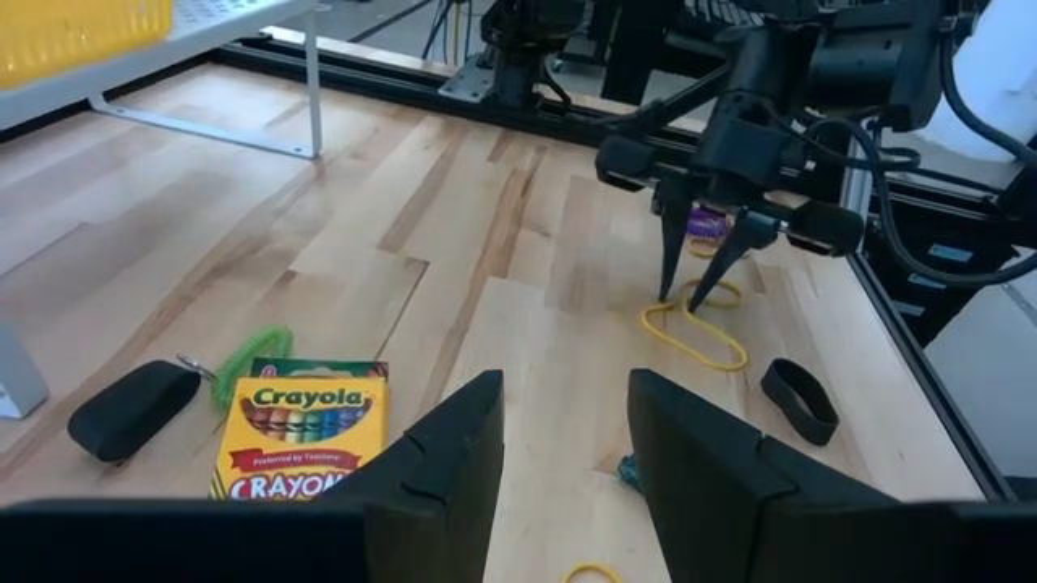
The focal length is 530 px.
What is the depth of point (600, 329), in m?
0.360
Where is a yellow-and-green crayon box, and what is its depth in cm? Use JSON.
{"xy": [303, 434], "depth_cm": 24.3}
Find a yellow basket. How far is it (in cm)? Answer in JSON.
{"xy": [62, 34], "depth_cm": 21.6}
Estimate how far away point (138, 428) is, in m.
0.234
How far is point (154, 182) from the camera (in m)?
0.409
